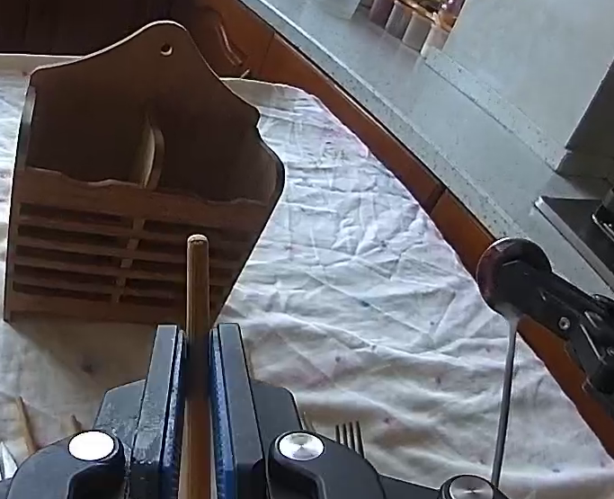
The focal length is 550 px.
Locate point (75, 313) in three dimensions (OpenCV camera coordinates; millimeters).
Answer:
(-145, 42, 327)

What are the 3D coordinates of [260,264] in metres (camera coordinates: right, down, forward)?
(-0.039, 0.013, 0.463)

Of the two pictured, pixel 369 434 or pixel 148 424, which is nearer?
pixel 148 424

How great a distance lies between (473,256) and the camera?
67.7cm

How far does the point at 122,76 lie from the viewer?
0.968ft

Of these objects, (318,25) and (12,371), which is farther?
(318,25)

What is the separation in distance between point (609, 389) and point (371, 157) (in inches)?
22.30

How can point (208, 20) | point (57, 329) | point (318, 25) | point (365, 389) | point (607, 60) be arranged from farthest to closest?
point (208, 20), point (318, 25), point (607, 60), point (365, 389), point (57, 329)

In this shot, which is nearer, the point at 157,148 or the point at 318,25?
the point at 157,148

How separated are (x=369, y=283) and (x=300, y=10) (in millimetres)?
711

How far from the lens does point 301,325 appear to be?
0.428 metres

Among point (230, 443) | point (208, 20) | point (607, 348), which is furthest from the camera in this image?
point (208, 20)

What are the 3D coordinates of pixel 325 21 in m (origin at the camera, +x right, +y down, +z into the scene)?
(0.050, -0.445, 1.031)

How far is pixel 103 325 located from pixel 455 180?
492 mm

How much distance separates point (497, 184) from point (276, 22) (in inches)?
19.84

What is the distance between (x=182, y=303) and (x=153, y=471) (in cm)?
28.6

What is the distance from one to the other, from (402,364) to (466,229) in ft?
0.967

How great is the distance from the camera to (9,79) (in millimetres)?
486

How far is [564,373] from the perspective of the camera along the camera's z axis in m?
0.561

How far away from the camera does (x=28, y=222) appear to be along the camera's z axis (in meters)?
0.268

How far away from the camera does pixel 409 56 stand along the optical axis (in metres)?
1.073

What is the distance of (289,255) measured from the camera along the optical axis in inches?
19.28

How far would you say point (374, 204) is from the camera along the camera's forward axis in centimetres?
62.4
